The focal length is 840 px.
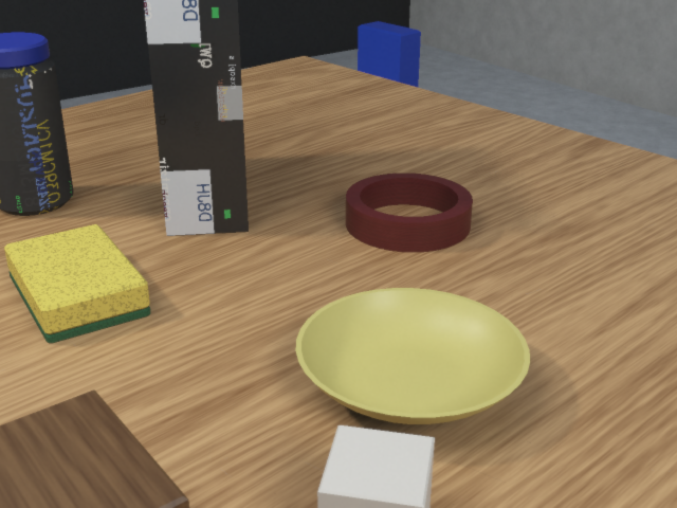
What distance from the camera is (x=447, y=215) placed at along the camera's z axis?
0.622 m

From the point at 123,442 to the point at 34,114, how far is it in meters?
0.381

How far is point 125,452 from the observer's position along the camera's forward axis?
0.331 metres

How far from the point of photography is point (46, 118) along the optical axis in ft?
2.124

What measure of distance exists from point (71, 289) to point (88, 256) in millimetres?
44

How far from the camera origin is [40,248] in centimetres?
56.8

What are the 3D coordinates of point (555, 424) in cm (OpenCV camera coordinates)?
(11.4, 9.0, 44.4)

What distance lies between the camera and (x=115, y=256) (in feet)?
1.830

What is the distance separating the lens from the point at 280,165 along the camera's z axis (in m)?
0.777

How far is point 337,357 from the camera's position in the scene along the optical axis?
485 mm

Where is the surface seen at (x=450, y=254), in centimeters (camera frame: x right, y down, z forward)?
(8.2, 0.0, 61.8)

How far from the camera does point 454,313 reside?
1.673 feet

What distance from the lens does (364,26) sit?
166.6 cm

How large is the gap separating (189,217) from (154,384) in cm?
19.3

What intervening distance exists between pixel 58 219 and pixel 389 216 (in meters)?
0.265

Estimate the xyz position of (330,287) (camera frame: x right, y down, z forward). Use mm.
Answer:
(-5, 23, 574)

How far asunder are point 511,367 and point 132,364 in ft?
0.709
